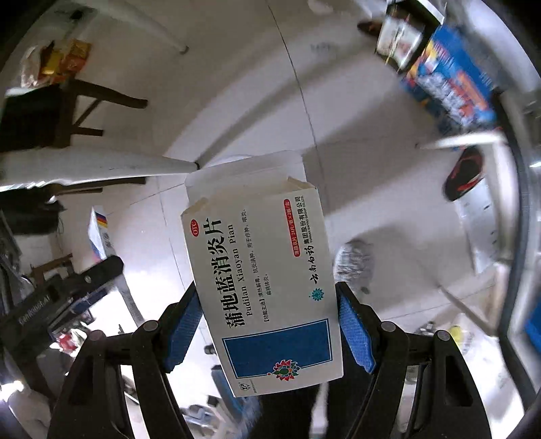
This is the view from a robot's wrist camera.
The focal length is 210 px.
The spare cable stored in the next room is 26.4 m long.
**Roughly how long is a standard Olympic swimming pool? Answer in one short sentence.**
An Olympic swimming pool is 50 metres long.

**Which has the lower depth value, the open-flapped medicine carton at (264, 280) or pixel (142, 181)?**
the open-flapped medicine carton at (264, 280)

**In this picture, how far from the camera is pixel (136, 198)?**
about 772 millimetres

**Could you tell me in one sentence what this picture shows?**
A wide-angle view looks down over a pale tiled floor, with black gripper fingers around a printed package with Chinese writing and a blue panel.

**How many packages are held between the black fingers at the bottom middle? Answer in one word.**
One

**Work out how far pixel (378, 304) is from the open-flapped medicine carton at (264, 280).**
about 659 millimetres

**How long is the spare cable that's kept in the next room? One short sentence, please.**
The spare cable is 26.4 m long.

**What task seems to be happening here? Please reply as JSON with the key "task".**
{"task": "holding a printed package with a gripper"}

